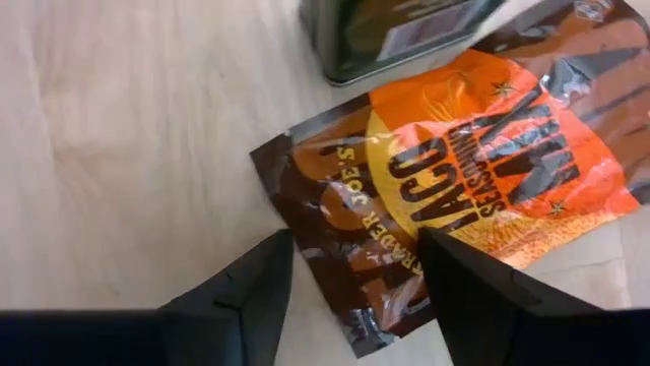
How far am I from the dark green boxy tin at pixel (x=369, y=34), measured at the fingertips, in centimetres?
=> 6.3 cm
